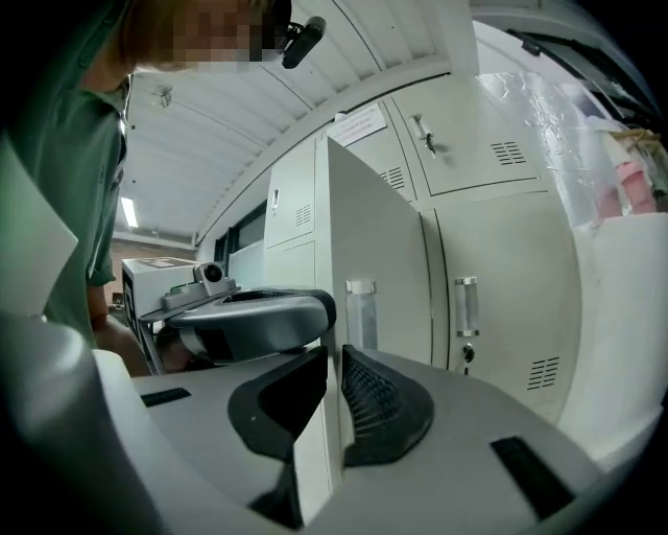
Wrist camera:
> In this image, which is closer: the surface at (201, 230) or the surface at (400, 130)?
surface at (400, 130)
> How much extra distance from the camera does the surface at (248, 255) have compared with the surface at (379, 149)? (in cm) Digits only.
189.7
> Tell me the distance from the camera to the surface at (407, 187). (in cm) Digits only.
32.0
